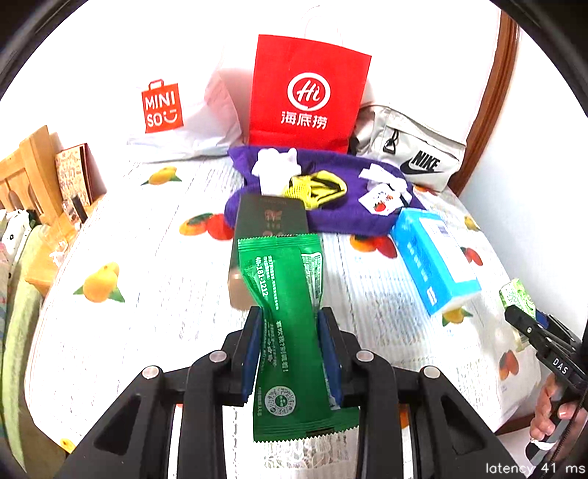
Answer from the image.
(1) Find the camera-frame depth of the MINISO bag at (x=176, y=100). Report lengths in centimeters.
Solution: 28 cm
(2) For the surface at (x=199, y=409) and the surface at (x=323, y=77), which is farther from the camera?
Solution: the surface at (x=323, y=77)
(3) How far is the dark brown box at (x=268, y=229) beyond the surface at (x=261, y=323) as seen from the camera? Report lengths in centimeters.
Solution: 12 cm
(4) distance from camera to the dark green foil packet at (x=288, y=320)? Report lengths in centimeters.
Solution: 12 cm
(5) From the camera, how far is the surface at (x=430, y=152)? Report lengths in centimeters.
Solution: 45 cm
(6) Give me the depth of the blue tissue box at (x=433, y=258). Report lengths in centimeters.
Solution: 25 cm
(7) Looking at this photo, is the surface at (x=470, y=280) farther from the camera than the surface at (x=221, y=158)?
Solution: no
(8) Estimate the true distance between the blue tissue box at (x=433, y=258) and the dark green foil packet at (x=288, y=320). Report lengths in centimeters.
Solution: 23 cm
